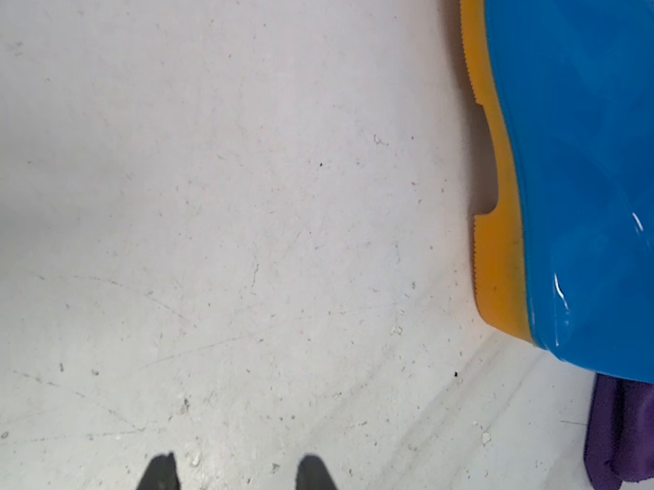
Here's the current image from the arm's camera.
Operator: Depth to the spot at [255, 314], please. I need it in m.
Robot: 0.184
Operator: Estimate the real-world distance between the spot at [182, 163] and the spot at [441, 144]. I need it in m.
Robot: 0.154
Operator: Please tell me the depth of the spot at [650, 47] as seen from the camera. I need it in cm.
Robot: 23.0
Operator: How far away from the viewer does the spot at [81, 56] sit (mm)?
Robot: 129
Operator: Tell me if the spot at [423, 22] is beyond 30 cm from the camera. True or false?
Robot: false
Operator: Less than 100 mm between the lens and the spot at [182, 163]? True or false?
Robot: false
